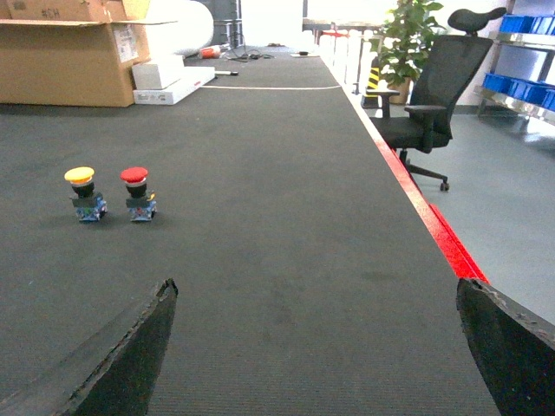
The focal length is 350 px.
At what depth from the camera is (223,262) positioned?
1.500 ft

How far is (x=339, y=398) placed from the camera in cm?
30.4

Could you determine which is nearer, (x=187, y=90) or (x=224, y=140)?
(x=224, y=140)

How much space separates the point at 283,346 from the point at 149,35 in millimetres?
1290

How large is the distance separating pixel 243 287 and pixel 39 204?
409 mm

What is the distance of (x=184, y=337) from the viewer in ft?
1.160

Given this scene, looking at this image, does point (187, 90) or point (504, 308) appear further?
point (187, 90)

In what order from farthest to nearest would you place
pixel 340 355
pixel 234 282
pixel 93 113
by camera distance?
pixel 93 113
pixel 234 282
pixel 340 355

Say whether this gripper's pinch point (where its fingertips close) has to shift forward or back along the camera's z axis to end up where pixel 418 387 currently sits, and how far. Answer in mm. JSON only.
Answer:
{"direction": "forward", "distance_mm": 211}

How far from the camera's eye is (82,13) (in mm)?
1020

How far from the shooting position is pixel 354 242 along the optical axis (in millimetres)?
503

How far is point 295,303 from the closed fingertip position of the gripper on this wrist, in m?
0.304

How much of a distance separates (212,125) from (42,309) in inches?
27.78

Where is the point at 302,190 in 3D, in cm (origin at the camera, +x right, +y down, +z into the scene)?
(3.5, -4.7, 65.0)

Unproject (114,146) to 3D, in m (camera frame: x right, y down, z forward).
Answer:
(-0.407, -0.167, 0.837)

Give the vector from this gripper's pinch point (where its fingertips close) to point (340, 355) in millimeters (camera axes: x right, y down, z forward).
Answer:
(46, 114, 237)

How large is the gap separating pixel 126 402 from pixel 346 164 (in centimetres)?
73.0

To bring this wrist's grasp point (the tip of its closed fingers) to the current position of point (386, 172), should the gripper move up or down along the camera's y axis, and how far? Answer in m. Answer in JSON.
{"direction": "up", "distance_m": 0.112}

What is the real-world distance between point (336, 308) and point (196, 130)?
0.714 meters

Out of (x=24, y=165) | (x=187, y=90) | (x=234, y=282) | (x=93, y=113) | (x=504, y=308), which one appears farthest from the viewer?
(x=187, y=90)

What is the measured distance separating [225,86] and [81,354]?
1.494 metres

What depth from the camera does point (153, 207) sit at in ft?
1.796

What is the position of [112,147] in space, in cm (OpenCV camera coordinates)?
(-40.6, -16.1, 82.6)

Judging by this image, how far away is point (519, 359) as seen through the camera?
0.252 feet

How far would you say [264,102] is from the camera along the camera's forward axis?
3.963 ft

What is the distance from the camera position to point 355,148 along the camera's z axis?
849mm

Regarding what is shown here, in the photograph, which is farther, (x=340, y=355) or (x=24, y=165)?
(x=24, y=165)
